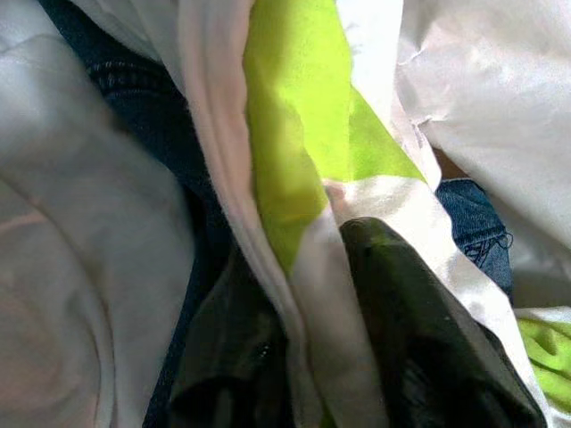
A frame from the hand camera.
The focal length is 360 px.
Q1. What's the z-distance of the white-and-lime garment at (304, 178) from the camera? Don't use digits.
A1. seven centimetres

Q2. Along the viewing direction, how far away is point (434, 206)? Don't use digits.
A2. thirteen centimetres

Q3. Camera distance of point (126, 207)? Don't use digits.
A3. ten centimetres

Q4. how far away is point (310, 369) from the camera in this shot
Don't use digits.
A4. six centimetres

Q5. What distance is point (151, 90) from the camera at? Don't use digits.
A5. eleven centimetres

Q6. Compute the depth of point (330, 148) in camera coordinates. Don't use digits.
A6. ten centimetres

